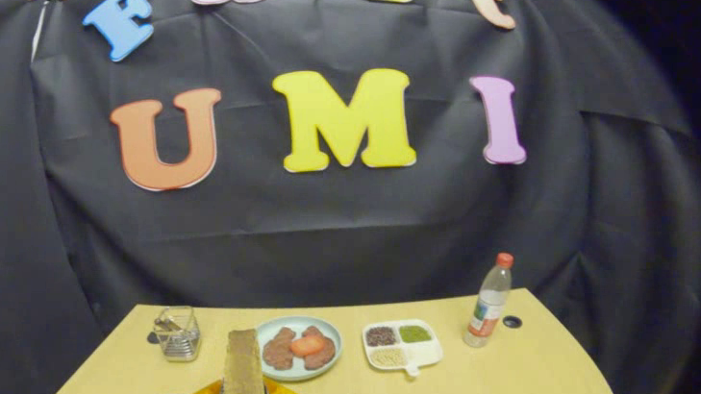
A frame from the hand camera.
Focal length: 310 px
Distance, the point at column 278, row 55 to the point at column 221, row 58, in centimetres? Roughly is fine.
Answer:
roughly 15 centimetres
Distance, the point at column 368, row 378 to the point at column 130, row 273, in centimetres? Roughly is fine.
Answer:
roughly 75 centimetres
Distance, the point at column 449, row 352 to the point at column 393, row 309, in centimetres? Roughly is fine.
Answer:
roughly 21 centimetres
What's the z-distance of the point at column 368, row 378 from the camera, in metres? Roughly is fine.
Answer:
roughly 0.49 metres
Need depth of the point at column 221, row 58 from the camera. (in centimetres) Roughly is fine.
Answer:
roughly 72 centimetres
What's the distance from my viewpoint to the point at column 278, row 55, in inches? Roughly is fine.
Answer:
roughly 29 inches
